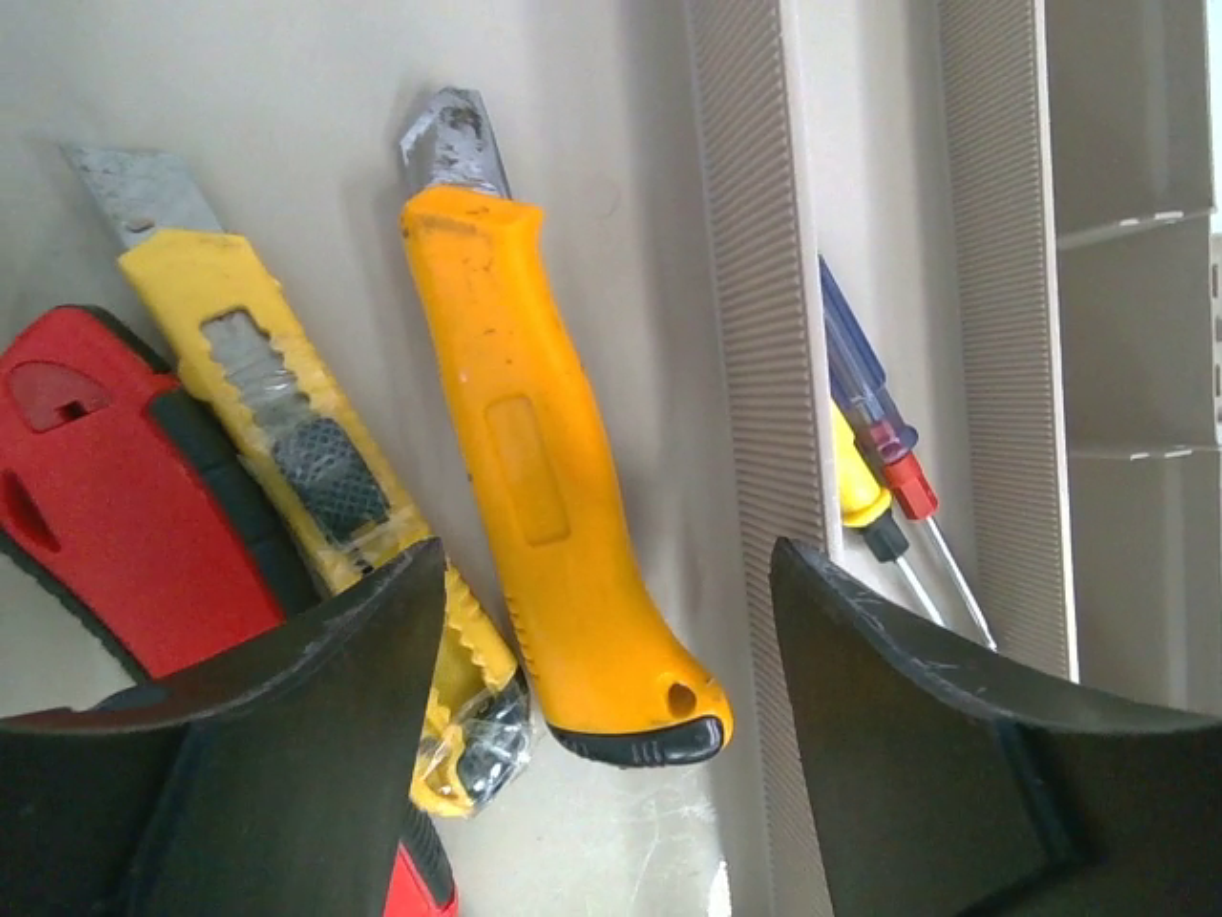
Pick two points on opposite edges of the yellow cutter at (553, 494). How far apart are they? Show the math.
Physical size ≈ 14.3 cm
Edge pixels: (410, 123), (658, 767)
Size in the image = √((658 - 410)² + (767 - 123)²) = 690 px
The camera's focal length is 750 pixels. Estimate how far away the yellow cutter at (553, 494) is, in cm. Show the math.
Depth = focal length · physical size / size in the image = 750 · 14.3 / 690 = 15.5 cm
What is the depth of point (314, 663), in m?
0.09
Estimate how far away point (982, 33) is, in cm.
24.1
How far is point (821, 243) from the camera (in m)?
0.25
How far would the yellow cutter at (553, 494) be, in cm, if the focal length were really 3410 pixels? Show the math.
Depth = focal length · physical size / size in the image = 3410 · 14.3 / 690 = 70.7 cm
